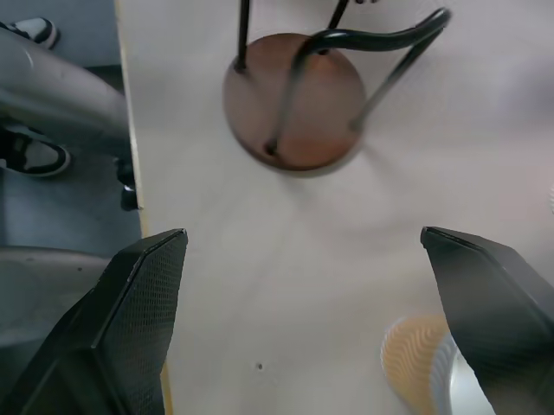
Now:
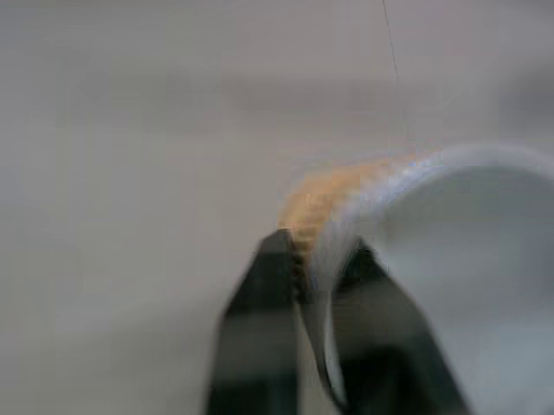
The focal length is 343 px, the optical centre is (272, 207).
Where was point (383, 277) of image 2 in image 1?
on the gripper
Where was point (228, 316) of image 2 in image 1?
on the gripper
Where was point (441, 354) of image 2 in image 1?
on the gripper
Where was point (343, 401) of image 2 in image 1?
on the gripper
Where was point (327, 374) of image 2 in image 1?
on the gripper
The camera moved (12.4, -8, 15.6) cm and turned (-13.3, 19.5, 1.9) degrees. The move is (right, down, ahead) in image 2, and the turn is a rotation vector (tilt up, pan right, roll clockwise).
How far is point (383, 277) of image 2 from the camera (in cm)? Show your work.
Same point in image 1: it moves with the camera, so can't triangulate
Depth ≈ 6.6 cm
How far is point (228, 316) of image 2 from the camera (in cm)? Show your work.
Same point in image 1: it moves with the camera, so can't triangulate
Depth ≈ 6.4 cm
